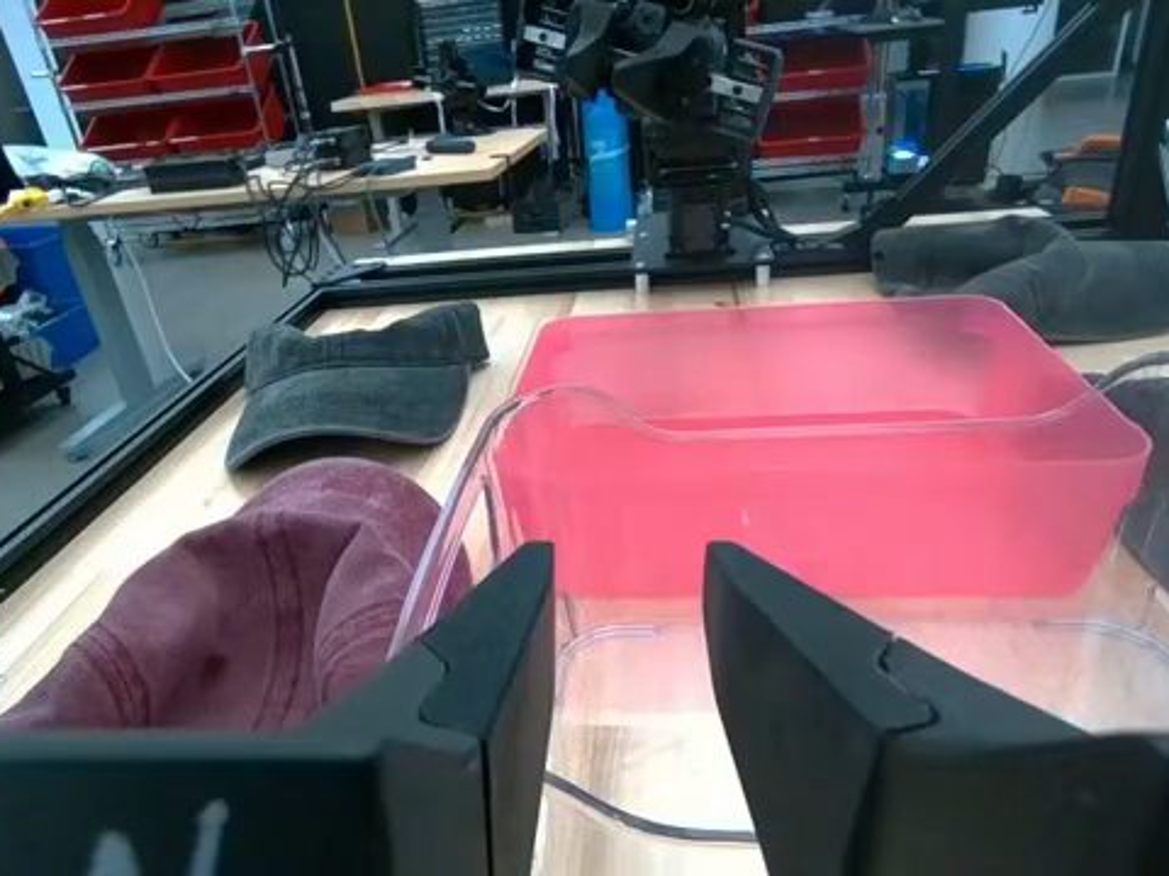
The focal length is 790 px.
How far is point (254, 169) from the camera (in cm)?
213.1
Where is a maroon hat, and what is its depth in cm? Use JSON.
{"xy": [239, 636], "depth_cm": 30.2}
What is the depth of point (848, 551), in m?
0.321
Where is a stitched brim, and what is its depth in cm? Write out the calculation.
Position in the image: (395, 405)
Endpoints: (239, 423), (466, 395)
Span in the image = √((466 − 239)² + (423 − 395)²) = 229 px
Actual span ≈ 14.6 cm
Depth = focal length × actual span ÷ span in the image = 790 × 14.6 ÷ 229 = 50.4 cm
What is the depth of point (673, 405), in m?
0.434
